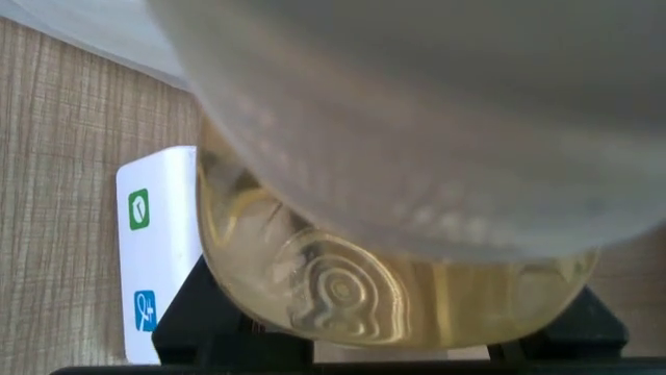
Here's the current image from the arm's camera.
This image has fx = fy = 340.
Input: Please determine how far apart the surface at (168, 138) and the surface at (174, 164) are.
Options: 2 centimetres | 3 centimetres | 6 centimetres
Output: 6 centimetres
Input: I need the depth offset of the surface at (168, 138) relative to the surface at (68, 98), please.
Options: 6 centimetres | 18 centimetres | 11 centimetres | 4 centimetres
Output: 4 centimetres
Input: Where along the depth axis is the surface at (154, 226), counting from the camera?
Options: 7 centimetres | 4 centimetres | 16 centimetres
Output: 16 centimetres
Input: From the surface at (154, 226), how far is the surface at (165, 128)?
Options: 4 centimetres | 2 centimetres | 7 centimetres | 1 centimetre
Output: 7 centimetres
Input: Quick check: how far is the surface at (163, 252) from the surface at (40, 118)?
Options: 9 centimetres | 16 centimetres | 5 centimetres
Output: 9 centimetres
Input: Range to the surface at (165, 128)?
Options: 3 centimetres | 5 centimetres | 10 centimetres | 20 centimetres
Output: 20 centimetres
